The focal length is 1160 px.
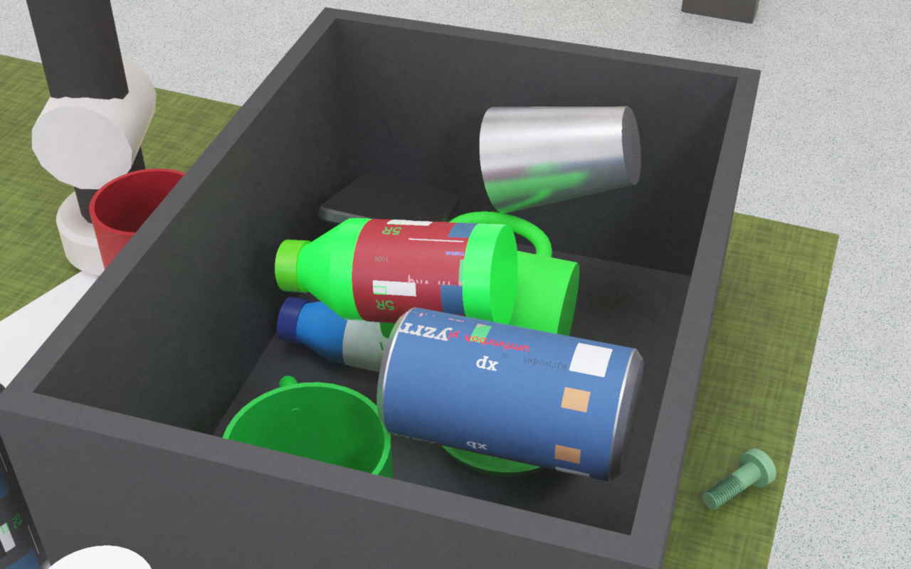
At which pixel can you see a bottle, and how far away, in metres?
(405, 269), 0.620 metres

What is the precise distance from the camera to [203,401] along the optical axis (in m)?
0.706

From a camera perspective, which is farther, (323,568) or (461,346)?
(461,346)

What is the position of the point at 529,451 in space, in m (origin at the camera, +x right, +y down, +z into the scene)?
(0.036, 0.080, 0.553)

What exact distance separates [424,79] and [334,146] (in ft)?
0.283

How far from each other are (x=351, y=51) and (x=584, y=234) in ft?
0.701

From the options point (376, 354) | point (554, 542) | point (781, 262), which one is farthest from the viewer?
point (781, 262)

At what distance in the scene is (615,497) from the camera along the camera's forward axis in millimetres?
689

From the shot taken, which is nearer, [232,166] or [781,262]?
[232,166]

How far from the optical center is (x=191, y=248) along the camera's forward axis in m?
0.651

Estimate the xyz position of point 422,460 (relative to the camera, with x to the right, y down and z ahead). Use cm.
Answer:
(-2.0, 10.8, 71.1)

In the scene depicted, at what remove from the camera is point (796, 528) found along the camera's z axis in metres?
1.451

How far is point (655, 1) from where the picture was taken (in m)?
2.540

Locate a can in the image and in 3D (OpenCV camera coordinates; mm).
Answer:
(510,392), at (26, 51, 546)

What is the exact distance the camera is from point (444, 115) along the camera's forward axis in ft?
2.689

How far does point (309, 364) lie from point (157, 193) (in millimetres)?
158

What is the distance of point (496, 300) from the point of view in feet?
2.035

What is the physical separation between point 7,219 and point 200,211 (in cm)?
32.6

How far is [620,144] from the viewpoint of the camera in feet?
2.260
